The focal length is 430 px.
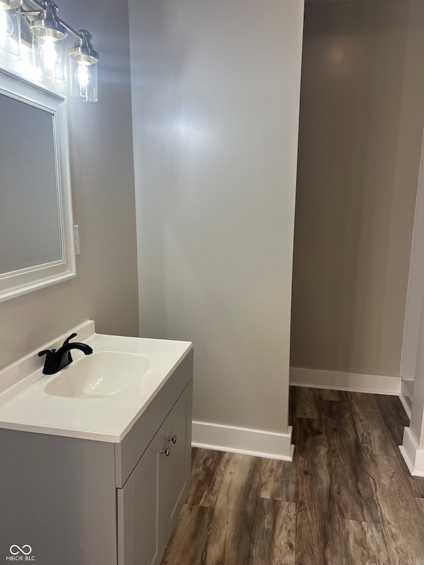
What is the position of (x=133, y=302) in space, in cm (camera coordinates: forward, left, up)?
(243, 45, -11)

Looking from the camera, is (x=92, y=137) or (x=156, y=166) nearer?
(x=92, y=137)

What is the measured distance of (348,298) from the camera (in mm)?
3187

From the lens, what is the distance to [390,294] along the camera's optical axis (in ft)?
10.3

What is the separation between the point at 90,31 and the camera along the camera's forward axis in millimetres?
1832

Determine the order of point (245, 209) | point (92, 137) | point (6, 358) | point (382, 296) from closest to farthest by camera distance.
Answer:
point (6, 358), point (92, 137), point (245, 209), point (382, 296)

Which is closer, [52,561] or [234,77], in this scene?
[52,561]

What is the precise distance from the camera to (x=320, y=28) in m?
2.91

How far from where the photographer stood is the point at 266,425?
2457 millimetres

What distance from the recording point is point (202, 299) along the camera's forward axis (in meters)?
2.43

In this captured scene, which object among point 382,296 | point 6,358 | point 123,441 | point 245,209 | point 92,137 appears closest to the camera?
point 123,441

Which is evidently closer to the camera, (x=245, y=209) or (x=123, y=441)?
(x=123, y=441)

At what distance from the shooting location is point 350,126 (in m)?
2.97

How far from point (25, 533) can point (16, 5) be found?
5.15 ft

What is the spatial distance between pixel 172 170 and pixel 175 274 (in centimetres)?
58

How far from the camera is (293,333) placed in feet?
10.9

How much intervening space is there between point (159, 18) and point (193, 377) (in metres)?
1.97

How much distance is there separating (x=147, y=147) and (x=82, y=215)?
72 centimetres

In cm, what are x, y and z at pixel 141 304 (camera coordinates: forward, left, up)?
(251, 41, -13)

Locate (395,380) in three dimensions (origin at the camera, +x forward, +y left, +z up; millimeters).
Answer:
(3240, -1396, -744)

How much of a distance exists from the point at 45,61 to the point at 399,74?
2.40m

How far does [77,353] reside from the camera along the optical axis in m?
1.71

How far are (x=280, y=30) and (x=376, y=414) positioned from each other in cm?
244
